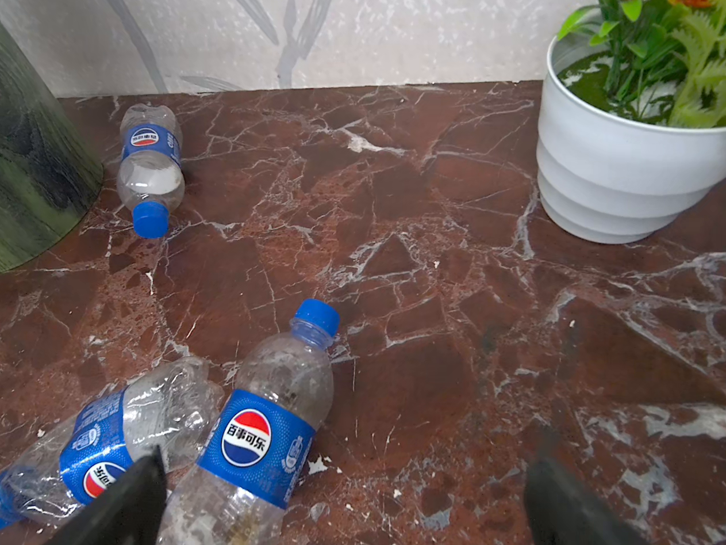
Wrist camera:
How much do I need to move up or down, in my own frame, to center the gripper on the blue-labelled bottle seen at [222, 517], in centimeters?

Down by 10.6cm

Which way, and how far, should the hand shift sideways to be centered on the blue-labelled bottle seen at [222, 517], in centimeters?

Left by 5.6cm

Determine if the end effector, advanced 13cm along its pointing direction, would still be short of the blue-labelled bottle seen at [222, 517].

No

